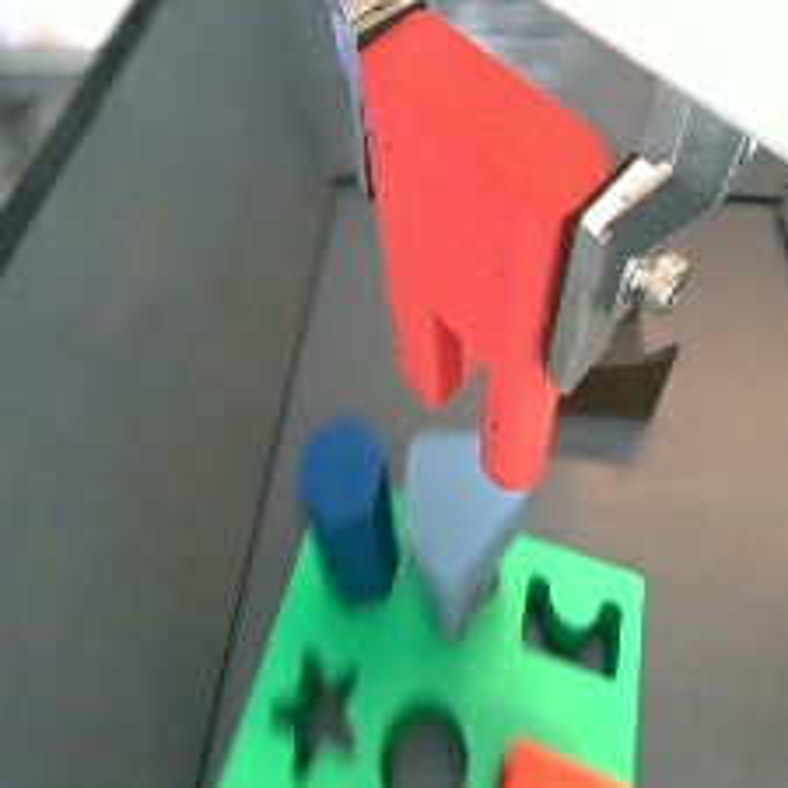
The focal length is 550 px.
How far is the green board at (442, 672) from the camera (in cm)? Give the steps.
Physical span: about 23.7 cm
Edges: (260, 672), (639, 672)
Apparent span = 639 - 260 = 379 px
Distance = focal length * physical span / apparent span = 550 * 23.7 / 379 = 34.4 cm
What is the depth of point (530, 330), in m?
0.138
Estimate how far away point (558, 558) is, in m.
0.374
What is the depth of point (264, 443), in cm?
46.2
